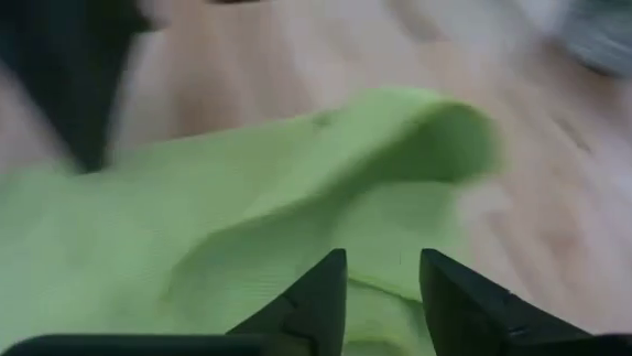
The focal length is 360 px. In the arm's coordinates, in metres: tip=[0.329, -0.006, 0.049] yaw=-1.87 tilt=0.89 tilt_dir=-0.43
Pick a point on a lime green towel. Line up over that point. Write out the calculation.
Lime green towel: at (155, 246)
Going straight down, the gripper lands at: (351, 307)
Offset right in the image: about -0.093 m
Offset up in the image: about 0.026 m
Image right, in the arm's axes = (cos(yaw), sin(yaw)) = (cos(-1.87), sin(-1.87)) = (-0.295, -0.956)
Image up, in the arm's axes = (-sin(yaw), cos(yaw)) = (0.956, -0.295)
Move = offset right * image right + offset up * image up = -0.093 * (-0.295, -0.956) + 0.026 * (0.956, -0.295) = (0.052, 0.081) m
Target = tip + move = (0.329, -0.006) + (0.052, 0.081) = (0.381, 0.075) m
Distance to move = sqrt(0.052^2 + 0.081^2) = 0.096 m
Lined up already (within 0.02 m)? 0.096 >= 0.02, so no
